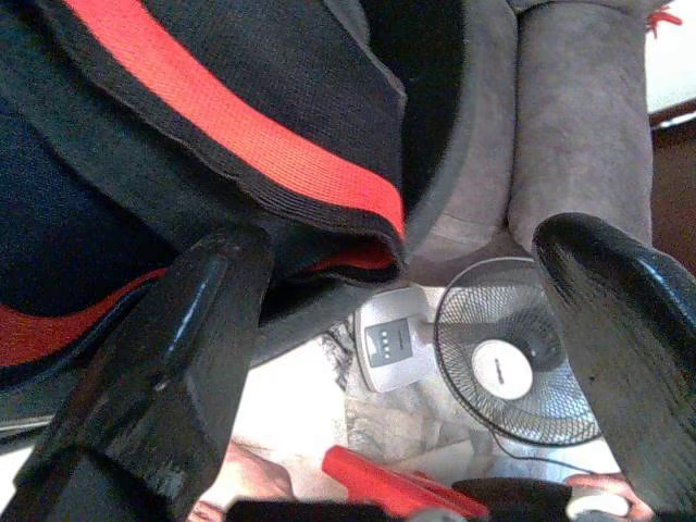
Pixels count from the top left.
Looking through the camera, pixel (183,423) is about 0.06 m away.
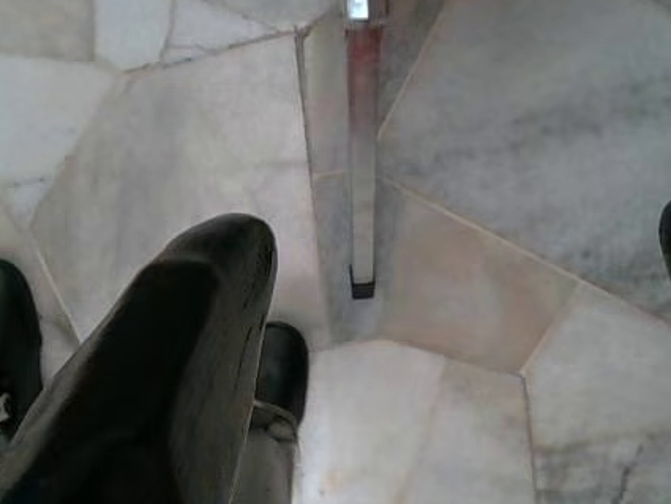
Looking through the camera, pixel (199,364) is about 0.07 m away.
